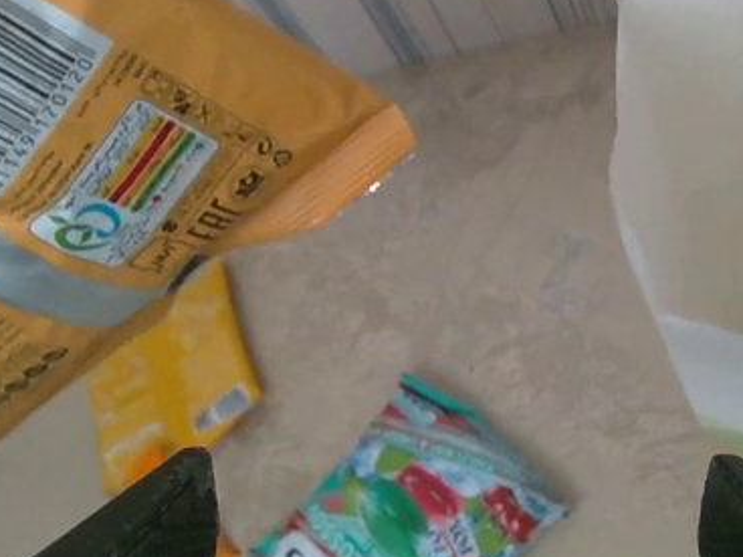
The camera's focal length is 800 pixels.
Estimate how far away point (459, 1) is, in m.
0.605
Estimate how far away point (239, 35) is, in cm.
16.3
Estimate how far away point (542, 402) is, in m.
0.471
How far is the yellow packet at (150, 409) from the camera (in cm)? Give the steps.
True span ≈ 13.1 cm
Opposite edges: (101, 455), (239, 328)
Span in pixels = √((239 - 101)² + (455 - 328)²) = 188 px
Distance from the camera = focal length · true span / span in pixels = 800 · 13.1 / 188 = 55.7 cm
